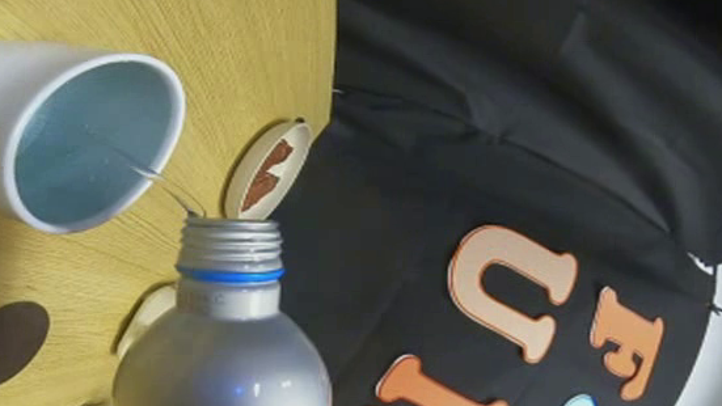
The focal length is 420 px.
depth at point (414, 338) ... 69.5 cm.
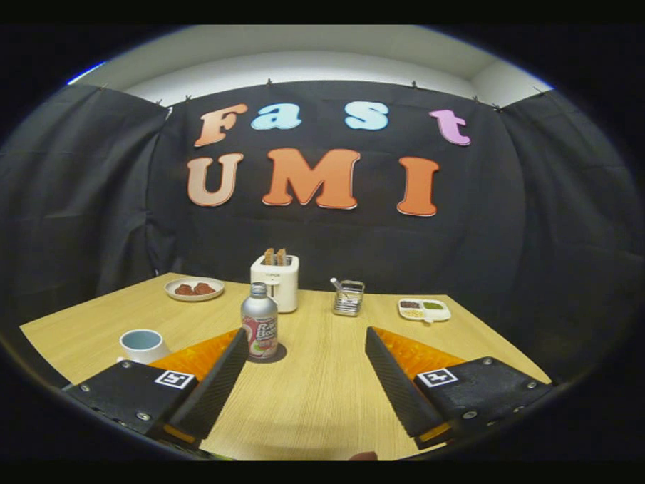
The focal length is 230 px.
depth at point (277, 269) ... 66.9 cm.
